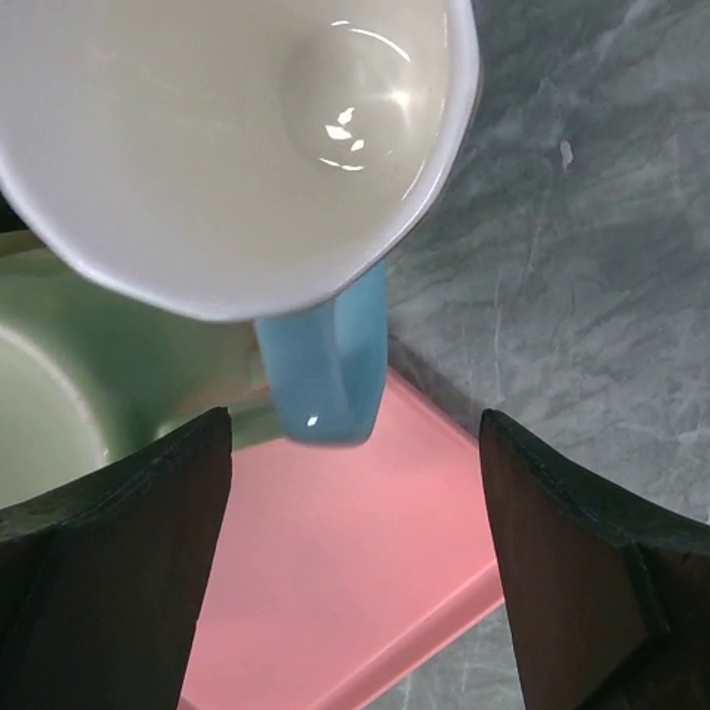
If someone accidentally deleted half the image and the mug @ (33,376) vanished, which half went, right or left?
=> Left.
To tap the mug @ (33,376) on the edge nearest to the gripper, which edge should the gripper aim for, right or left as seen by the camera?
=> Right.
